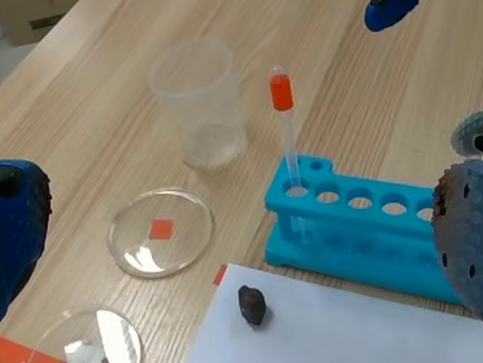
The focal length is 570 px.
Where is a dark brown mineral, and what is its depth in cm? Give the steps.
Location: (252, 302)
Endpoints: (252, 288), (252, 324)
Size in pixels = 324 − 288 = 36 px
Real size ≈ 2.5 cm
Depth = focal length × real size / size in pixels = 570 × 2.5 / 36 = 39.6 cm
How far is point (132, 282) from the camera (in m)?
0.460
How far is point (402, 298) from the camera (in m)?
0.396
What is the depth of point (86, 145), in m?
0.591
